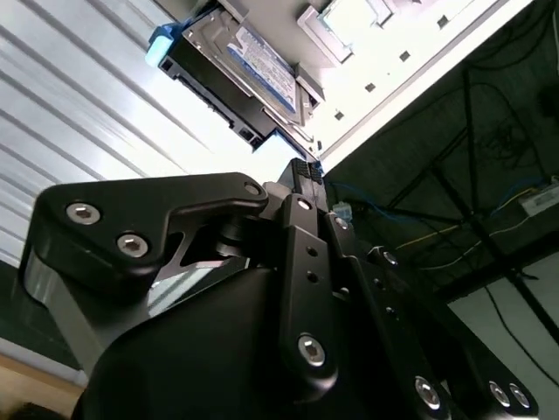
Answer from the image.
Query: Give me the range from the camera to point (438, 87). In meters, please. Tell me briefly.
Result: About 1.121m from the camera.
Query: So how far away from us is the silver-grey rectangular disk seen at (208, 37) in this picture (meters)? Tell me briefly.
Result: Looks like 0.191m.
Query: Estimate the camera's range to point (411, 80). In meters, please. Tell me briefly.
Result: Point (411, 80) sits about 0.329m away.
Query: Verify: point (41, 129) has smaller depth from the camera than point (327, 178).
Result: Yes.
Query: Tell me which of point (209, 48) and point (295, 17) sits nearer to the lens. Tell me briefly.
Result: Point (209, 48).
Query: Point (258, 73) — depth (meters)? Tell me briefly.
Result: Looks like 0.217m.
